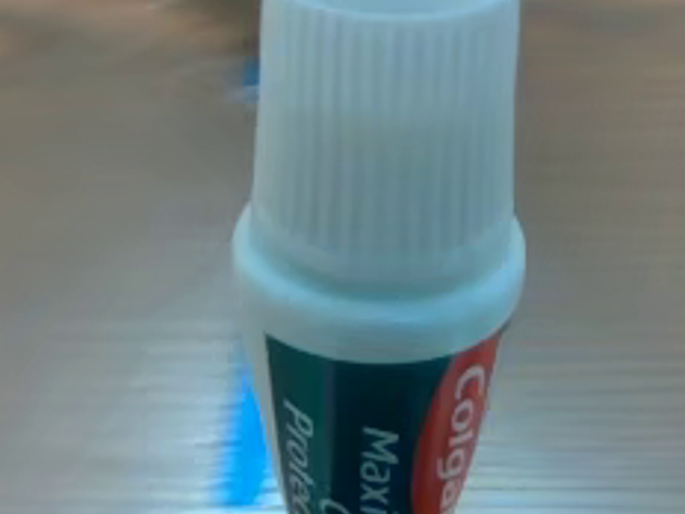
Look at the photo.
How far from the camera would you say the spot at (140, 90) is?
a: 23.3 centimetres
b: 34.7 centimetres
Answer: a
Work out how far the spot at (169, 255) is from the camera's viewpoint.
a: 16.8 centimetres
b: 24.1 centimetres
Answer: b
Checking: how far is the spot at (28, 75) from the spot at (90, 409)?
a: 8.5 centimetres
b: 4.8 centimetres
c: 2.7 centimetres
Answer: a
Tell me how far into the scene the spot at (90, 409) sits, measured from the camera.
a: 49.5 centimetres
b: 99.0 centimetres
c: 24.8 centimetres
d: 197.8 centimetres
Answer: c
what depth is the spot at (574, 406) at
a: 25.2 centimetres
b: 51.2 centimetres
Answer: a
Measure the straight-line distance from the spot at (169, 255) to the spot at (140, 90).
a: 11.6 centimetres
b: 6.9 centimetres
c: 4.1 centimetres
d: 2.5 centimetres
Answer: c
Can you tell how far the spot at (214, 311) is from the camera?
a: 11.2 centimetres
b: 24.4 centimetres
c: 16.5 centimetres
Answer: b
